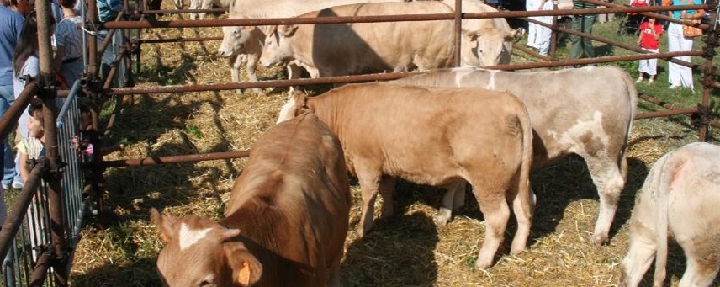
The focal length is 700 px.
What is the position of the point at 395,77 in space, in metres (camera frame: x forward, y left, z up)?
(6.22, -0.32, 0.59)

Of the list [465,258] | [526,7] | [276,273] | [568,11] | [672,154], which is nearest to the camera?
[276,273]

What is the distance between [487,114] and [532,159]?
92 centimetres

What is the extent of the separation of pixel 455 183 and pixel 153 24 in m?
2.63

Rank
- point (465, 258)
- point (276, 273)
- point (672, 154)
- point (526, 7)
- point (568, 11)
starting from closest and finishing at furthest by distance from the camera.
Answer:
point (276, 273) < point (672, 154) < point (465, 258) < point (568, 11) < point (526, 7)

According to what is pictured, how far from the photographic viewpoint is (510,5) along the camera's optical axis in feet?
51.3

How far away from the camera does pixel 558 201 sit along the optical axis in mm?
6322

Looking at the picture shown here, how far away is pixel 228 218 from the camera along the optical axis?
3.22m

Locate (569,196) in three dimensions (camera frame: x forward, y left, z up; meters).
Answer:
(6.44, -1.93, -0.49)

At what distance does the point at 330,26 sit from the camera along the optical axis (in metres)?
9.22

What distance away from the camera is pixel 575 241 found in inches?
221

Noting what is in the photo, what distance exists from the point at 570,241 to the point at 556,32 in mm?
4956

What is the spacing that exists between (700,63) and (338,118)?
9494 millimetres

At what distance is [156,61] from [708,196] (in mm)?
8598

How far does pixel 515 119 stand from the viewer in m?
4.98

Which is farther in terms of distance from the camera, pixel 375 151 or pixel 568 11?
pixel 568 11

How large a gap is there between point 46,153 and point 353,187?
3275 millimetres

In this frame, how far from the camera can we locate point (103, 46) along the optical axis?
250 inches

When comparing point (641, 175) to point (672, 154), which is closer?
point (672, 154)

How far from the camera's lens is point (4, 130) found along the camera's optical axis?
2737 millimetres

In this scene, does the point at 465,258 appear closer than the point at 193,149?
Yes

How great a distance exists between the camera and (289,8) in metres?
10.9

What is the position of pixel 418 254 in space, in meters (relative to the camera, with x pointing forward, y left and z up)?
(5.35, -0.44, -0.84)
